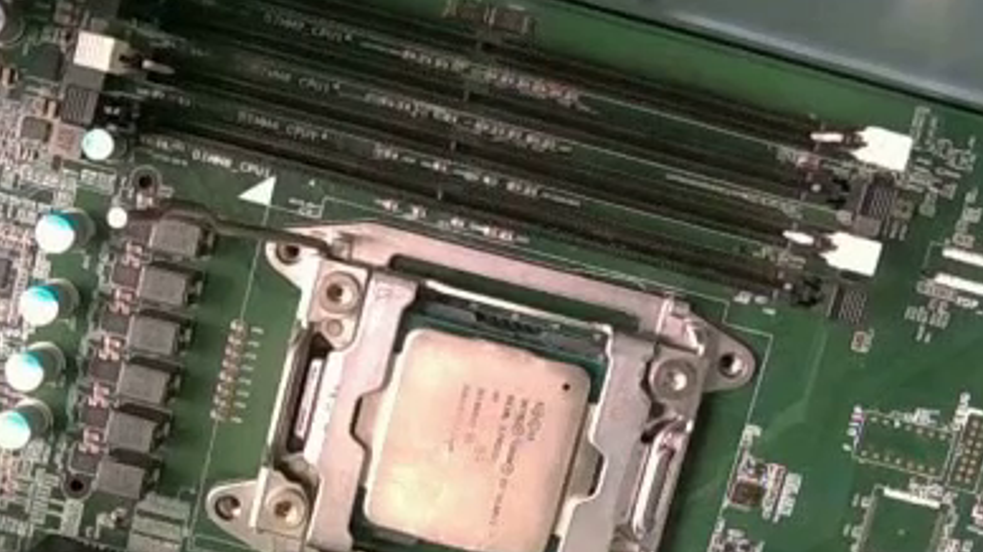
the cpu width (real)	41 millimeters.
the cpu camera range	201 millimeters.
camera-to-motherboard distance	211 millimeters.
